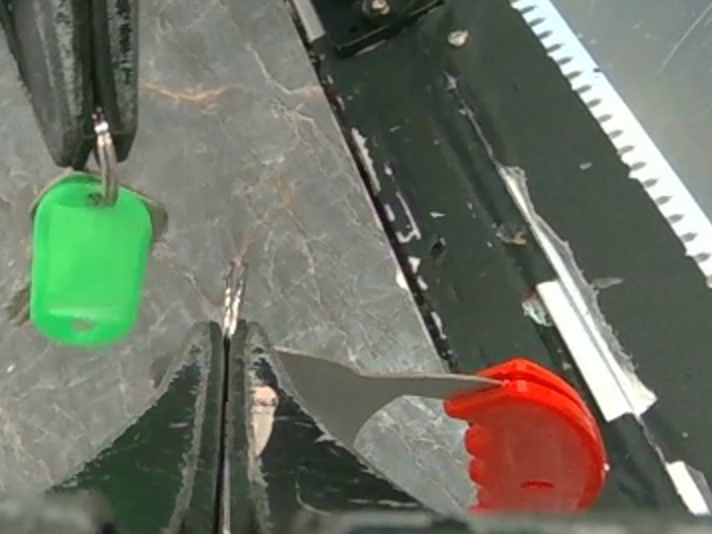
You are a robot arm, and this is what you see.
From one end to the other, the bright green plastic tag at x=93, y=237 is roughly 2.9 centimetres.
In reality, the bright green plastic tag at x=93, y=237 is 2.0 centimetres wide.
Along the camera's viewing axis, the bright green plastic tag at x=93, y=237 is 15.1 centimetres out.
